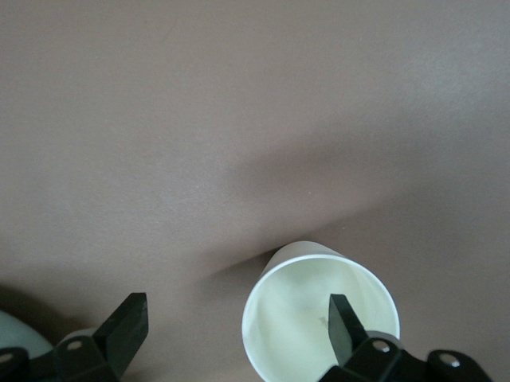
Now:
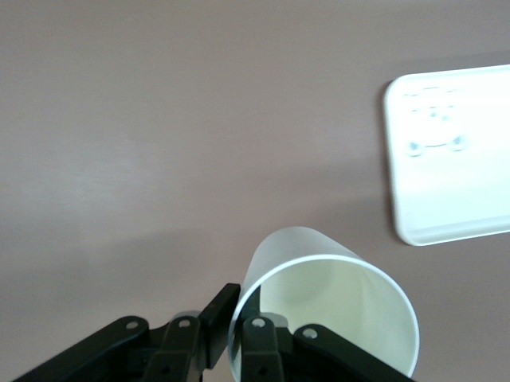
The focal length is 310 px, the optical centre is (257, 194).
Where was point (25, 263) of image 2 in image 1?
[233, 246]
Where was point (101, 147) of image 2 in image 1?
[304, 36]
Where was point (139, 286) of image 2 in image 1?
[414, 244]
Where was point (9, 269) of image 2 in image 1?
[213, 261]
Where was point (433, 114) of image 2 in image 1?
out of view
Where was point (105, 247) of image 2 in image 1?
[347, 195]
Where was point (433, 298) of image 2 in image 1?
out of view
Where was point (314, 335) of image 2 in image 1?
on the gripper
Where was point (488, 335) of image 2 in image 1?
out of view
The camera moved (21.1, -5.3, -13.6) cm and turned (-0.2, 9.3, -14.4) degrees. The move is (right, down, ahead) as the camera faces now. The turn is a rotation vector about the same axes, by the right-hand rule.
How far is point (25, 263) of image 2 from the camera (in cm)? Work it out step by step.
Match in image 1: (233, 246)
Lens distortion: small
With the camera's turn undone = (233, 246) rotated by (0.2, -9.3, 14.4) degrees = (169, 232)
Disparity in x = 169 - 25 = 144 px
Pixels from centre = 169 - 257 = -88 px
Depth = (focal length * move right - pixels from centre * move ahead) / disparity = (310 * 21.1 - (-88) * (-13.6)) / 144 = (6541 - 1196.8) / 144 = 5344.2 / 144 = 37.1 cm
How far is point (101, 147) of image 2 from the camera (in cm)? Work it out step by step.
Match in image 1: (304, 36)
Lens distortion: small
With the camera's turn undone = (304, 36) rotated by (0.2, -9.3, 14.4) degrees = (291, 48)
Disparity in x = 291 - 101 = 190 px
Pixels from centre = 291 - 257 = 34 px
Depth = (focal length * move right - pixels from centre * move ahead) / disparity = (310 * 21.1 - 34 * (-13.6)) / 190 = (6541 - (-462.4)) / 190 = 7003.4 / 190 = 36.9 cm
